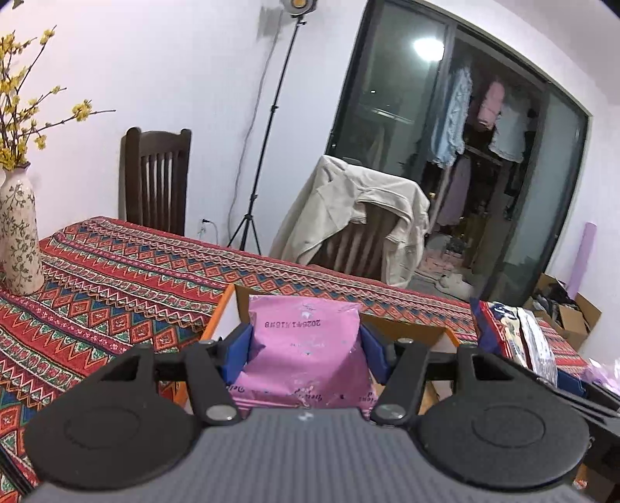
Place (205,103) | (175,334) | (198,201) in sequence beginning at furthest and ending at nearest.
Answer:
(198,201), (205,103), (175,334)

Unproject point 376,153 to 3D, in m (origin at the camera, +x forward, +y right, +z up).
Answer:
(1.940, 0.497, 0.751)

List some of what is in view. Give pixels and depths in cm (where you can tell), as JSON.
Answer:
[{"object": "flowered vase", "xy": [18, 247]}, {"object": "pink snack packet", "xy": [306, 344], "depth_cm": 13.2}, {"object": "red patterned cloth", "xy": [116, 278], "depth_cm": 41.0}, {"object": "beige jacket", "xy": [360, 216], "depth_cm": 115.6}, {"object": "dark wooden chair", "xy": [157, 182], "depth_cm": 85.4}, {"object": "orange-rimmed cardboard box", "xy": [223, 311], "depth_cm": 32.2}]

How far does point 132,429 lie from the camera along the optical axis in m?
0.045

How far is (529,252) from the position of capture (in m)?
2.149

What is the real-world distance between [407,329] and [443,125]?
2.436 m

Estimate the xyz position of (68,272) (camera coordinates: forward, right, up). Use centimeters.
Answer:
(37.5, -41.2, -2.5)

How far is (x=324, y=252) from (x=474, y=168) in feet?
9.674

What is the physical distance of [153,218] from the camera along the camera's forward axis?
0.865 metres

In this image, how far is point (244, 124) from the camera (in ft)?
5.060

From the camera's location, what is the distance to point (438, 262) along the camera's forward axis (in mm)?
3431

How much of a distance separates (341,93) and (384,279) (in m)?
1.251

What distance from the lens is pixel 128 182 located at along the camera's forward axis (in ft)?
2.236

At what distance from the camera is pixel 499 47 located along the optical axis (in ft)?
4.778

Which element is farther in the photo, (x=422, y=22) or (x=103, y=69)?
(x=422, y=22)

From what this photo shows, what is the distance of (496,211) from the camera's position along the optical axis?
3.293m

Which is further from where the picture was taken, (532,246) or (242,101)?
(532,246)

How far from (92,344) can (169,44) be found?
2.885 feet
